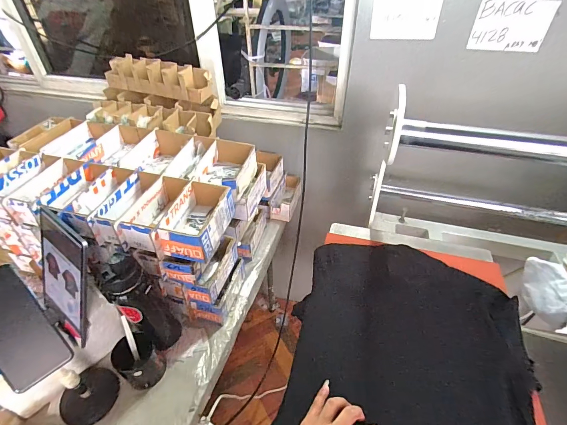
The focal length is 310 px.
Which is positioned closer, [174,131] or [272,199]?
[174,131]

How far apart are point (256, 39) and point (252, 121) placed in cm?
27.1

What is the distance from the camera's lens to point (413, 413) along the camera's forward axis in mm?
525

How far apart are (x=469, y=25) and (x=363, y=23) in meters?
0.244

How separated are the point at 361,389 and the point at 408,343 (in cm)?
12.6

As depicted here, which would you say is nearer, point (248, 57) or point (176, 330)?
point (176, 330)

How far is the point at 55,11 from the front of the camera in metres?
1.543

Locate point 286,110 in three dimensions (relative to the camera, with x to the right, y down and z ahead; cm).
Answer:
(0.9, -33.9, 104.5)

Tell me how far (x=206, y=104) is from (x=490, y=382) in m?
0.972

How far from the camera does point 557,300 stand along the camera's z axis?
2.400 ft

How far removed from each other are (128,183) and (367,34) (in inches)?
27.10

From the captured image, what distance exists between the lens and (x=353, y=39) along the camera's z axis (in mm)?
823

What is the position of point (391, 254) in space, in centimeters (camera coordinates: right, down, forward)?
(24.8, 9.6, 72.4)

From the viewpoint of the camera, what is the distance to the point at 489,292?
2.121 ft

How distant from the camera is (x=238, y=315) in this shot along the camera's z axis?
0.799m

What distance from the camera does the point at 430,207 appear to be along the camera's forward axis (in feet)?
3.664

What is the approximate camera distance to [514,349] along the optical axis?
56.5 cm

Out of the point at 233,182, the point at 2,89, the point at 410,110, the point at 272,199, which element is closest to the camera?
the point at 233,182

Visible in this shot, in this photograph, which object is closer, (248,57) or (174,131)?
(174,131)

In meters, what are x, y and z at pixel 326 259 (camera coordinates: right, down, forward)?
(0.101, 0.109, 0.733)

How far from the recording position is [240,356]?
4.860 ft

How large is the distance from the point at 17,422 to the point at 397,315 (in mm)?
764

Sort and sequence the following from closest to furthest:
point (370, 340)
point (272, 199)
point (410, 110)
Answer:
point (370, 340), point (410, 110), point (272, 199)
